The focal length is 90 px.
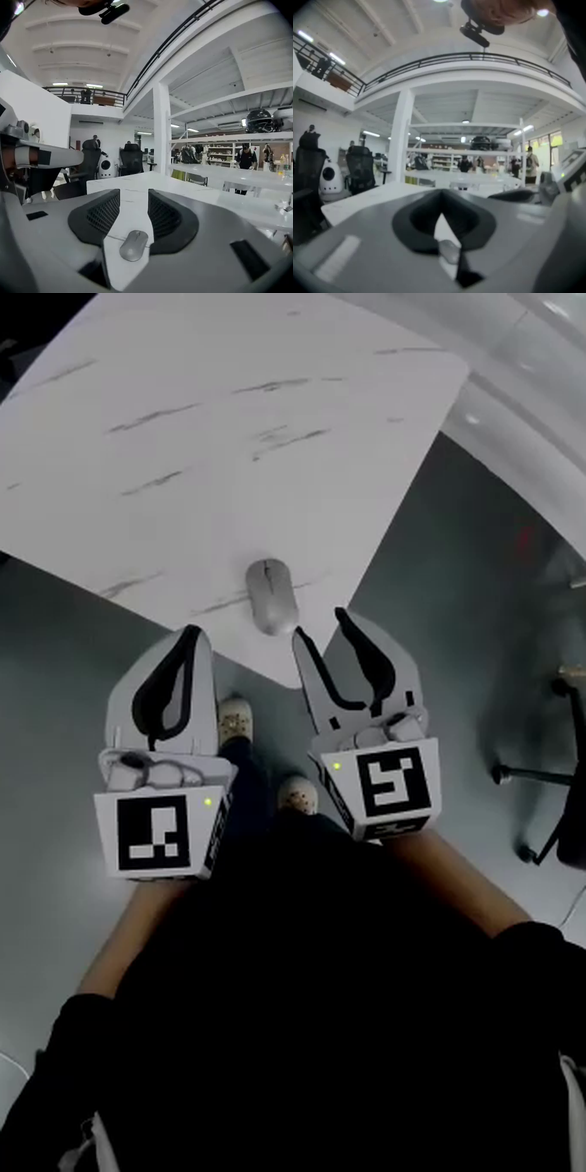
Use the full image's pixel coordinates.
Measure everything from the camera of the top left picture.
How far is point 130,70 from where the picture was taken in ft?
10.724

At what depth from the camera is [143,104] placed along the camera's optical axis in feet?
8.221

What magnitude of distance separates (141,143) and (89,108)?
4.104m

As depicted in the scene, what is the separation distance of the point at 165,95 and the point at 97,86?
230.97 inches

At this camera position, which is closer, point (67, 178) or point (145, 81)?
point (67, 178)

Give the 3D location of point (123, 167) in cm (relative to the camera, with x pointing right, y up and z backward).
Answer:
(-34.4, -31.7, -124.9)

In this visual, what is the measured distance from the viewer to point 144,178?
2.449ft

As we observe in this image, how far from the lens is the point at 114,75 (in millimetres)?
4536

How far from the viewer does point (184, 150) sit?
1.665 m

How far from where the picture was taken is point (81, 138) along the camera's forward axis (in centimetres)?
345.0

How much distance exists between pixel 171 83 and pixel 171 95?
51.1 cm

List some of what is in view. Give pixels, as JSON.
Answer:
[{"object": "mouse", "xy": [133, 245]}]

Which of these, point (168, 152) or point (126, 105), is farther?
point (126, 105)

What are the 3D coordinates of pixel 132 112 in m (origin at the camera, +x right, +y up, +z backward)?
(-0.520, 1.267, -3.053)

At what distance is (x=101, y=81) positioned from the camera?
4.877 metres

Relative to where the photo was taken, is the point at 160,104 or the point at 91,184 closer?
the point at 91,184

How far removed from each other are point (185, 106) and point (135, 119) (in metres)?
2.161

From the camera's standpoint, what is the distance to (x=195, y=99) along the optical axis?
240.0 centimetres
